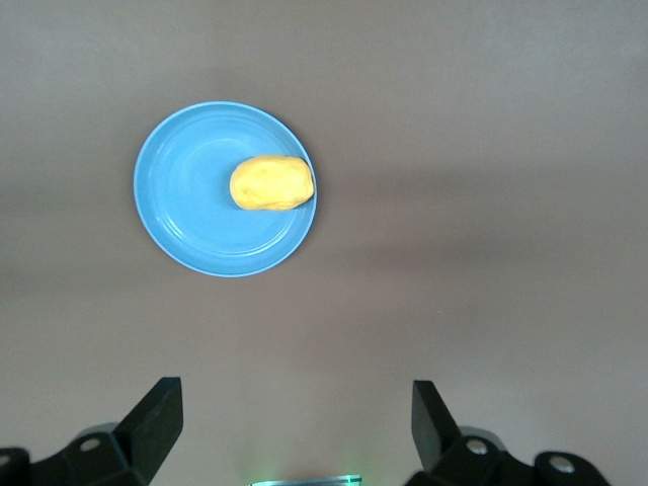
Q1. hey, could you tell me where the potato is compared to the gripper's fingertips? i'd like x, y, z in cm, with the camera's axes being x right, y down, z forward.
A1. [-4.6, -12.4, 25.0]

